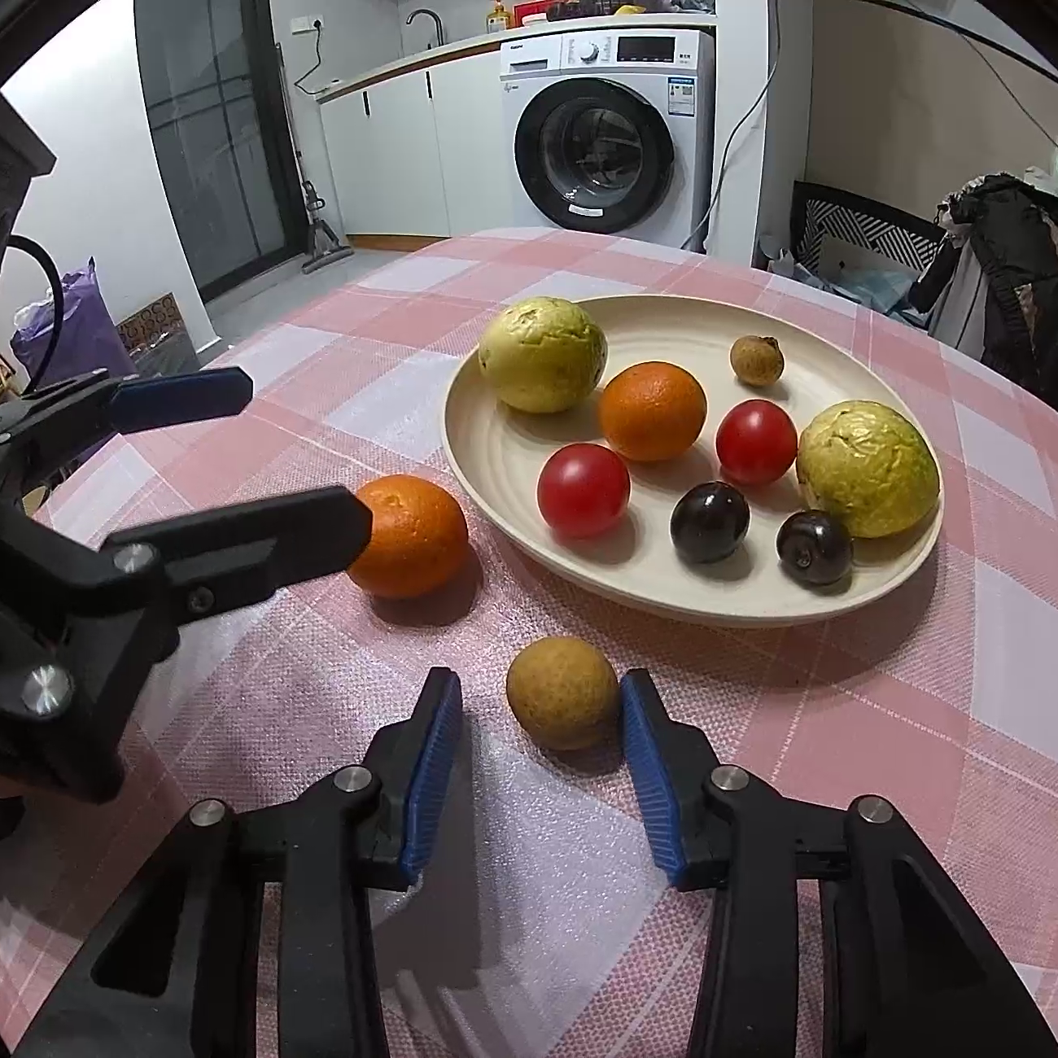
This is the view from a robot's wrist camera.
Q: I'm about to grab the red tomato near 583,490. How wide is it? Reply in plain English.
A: The red tomato near 583,490 is roughly 0.028 m across.
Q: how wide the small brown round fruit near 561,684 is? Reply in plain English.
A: The small brown round fruit near 561,684 measures 0.026 m across.
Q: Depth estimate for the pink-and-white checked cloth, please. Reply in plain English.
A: The distance from the camera to the pink-and-white checked cloth comes out to 0.090 m.
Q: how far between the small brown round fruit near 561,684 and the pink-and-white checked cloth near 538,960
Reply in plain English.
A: The direct distance between the small brown round fruit near 561,684 and the pink-and-white checked cloth near 538,960 works out to 0.069 m.
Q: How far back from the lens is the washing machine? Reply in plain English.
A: Looking through the camera, the washing machine is about 1.083 m away.
